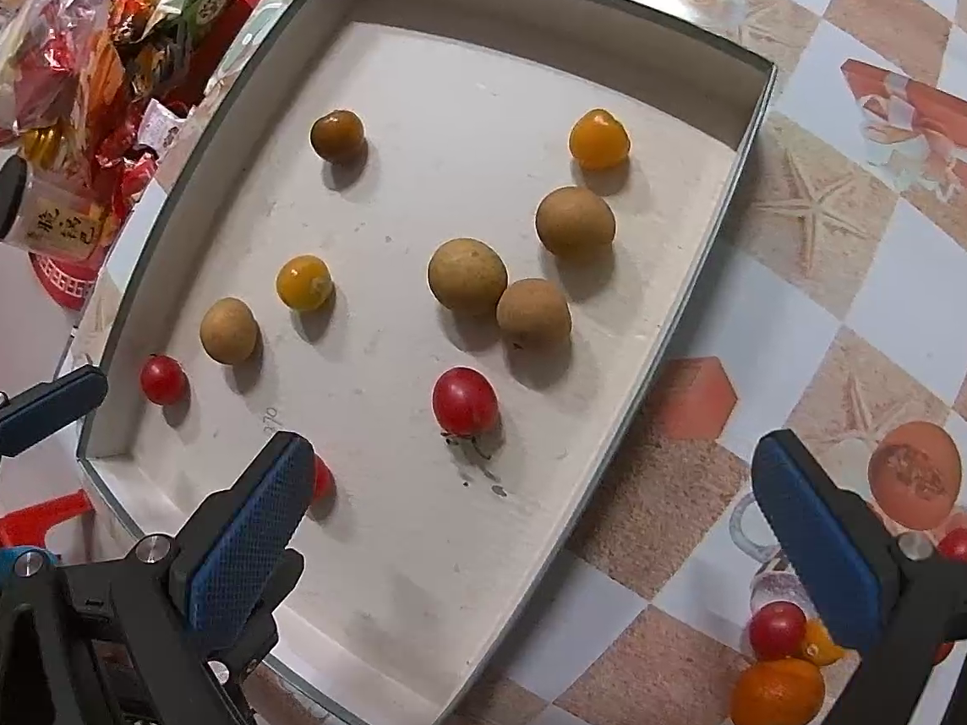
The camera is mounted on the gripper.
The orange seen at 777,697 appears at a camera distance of 5 in.
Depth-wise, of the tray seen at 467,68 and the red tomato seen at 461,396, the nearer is the red tomato.
